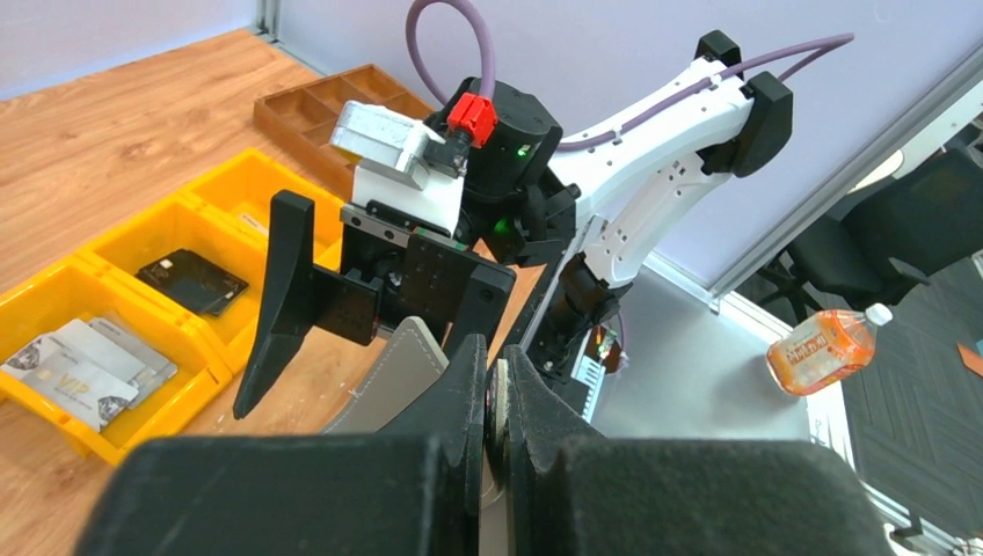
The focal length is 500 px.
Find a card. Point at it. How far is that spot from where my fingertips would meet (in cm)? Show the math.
Where the fingertips would meet: at (497, 345), depth ≈ 14.9 cm
Card: at (77, 385), depth ≈ 45.4 cm
Ahead = object depth − fingertip depth = 45.4 − 14.9 = 30.5 cm
Right of the fingertips ≈ -38.8 cm
Down from the fingertips ≈ 7.5 cm
Distance = √(ahead² + right² + down²) = √(30.5² + (-38.8)² + 7.5²) = 49.9 cm
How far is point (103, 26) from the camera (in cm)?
69.7
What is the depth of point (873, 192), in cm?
246.1
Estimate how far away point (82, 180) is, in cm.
60.0
